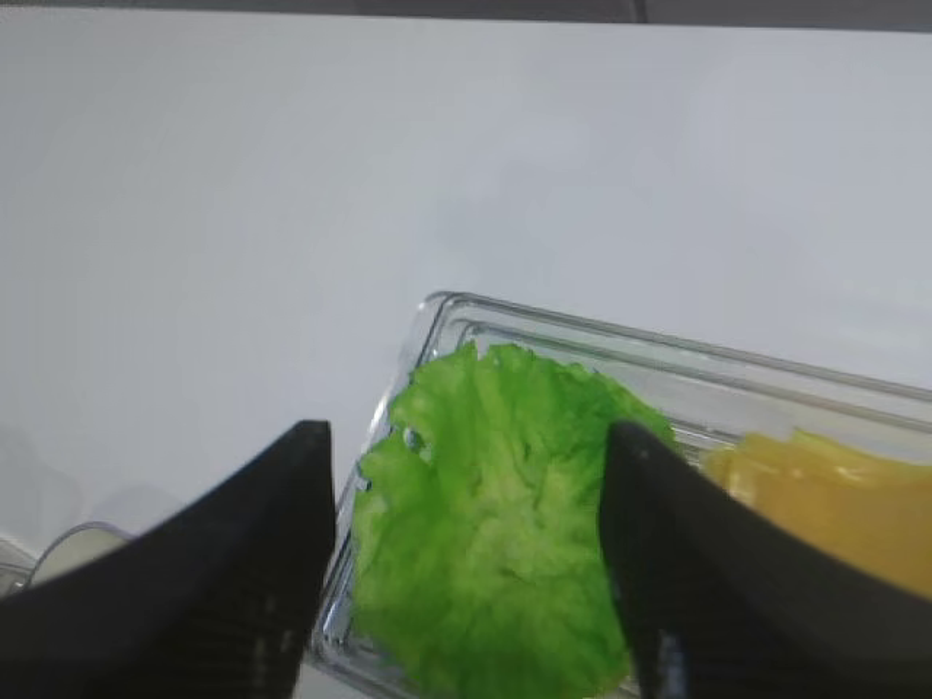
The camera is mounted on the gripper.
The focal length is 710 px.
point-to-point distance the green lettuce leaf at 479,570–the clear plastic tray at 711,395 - 11.0 centimeters
